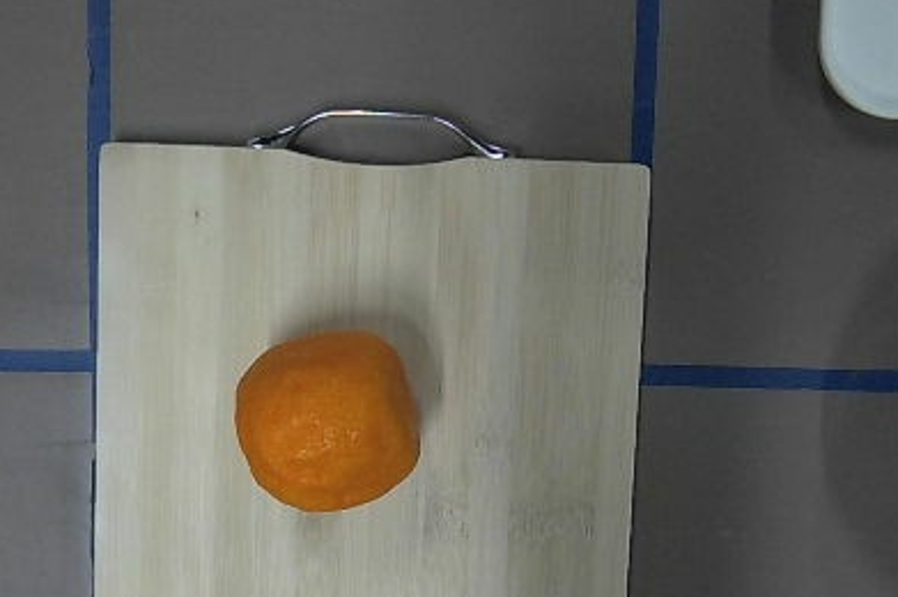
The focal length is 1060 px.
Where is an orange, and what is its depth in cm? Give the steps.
Position in the image: (324, 400)
Edge pixels: (299, 337), (355, 505)
Size in pixels = sqrt((355 - 299)^2 + (505 - 337)^2) = 177 px
Actual size ≈ 7.2 cm
Depth = focal length * actual size / size in pixels = 1060 * 7.2 / 177 = 43.1 cm
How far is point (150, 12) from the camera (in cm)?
46.9
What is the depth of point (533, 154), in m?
0.475
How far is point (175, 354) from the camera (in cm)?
47.6
